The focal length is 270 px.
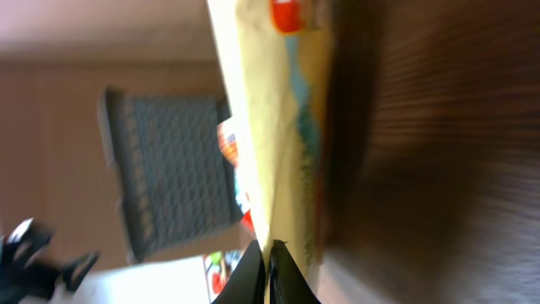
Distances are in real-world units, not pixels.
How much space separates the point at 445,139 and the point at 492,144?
16 mm

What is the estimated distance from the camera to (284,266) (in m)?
0.071

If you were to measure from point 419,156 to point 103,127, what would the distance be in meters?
0.629

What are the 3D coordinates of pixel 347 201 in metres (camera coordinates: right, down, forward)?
(0.050, 0.031, 0.172)

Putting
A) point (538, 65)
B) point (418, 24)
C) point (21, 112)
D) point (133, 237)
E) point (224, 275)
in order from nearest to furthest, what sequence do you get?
point (538, 65) → point (418, 24) → point (133, 237) → point (21, 112) → point (224, 275)

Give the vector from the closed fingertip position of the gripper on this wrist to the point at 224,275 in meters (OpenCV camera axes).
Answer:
(-0.359, 1.016, 2.209)

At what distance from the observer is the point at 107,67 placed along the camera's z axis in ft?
3.076

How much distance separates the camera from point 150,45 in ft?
3.090

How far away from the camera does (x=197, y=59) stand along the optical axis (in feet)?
3.245

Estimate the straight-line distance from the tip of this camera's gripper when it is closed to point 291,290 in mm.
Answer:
35

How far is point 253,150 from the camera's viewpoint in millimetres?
97

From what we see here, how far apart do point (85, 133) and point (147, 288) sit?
1.870 meters

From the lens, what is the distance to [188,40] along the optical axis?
3.097ft

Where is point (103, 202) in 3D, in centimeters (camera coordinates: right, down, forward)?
(-54.6, 16.9, 90.4)

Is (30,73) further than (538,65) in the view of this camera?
Yes

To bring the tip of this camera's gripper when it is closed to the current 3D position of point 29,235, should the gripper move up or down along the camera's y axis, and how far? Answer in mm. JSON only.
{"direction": "down", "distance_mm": 104}

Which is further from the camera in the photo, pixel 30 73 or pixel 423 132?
pixel 30 73

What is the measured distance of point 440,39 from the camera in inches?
3.67

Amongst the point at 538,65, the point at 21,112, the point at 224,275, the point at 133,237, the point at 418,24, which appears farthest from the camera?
the point at 224,275

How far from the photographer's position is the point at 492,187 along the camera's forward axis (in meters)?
0.083

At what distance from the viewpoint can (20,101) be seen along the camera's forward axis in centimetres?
86.5

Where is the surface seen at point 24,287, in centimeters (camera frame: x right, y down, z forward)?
(-37.8, 21.2, 42.3)

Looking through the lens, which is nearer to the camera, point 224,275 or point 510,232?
point 510,232

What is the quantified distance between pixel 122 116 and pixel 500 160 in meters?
0.645

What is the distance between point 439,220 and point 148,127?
612mm

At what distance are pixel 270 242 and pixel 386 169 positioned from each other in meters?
0.072

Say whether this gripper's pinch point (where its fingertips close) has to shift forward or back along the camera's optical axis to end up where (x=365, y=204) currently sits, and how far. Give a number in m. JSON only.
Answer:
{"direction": "forward", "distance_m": 0.057}
